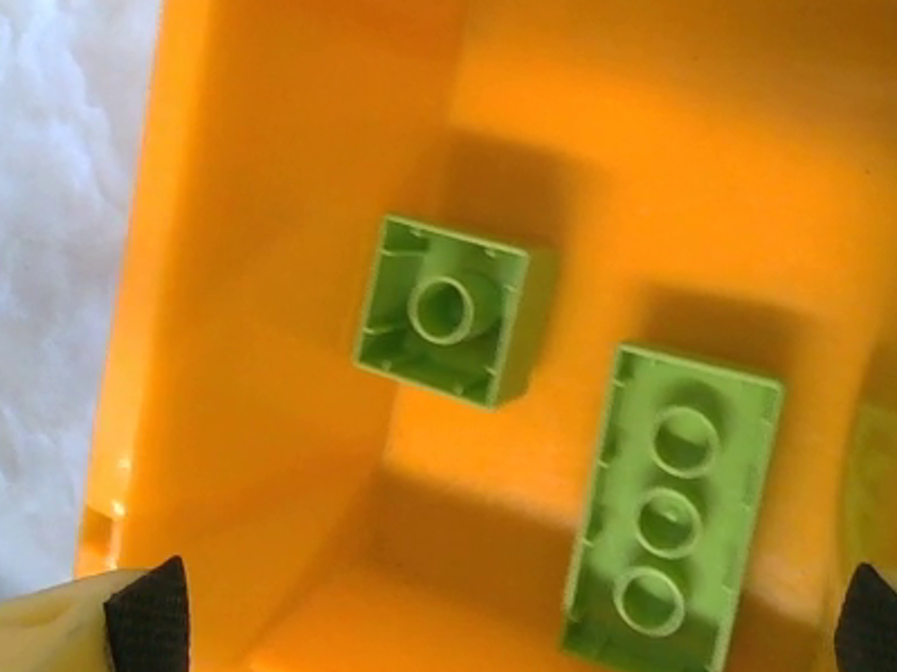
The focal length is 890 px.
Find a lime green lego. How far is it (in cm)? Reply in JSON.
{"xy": [689, 428], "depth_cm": 16.5}
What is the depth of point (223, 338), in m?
0.144
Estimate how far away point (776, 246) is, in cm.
17.0
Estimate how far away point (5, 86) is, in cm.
24.9
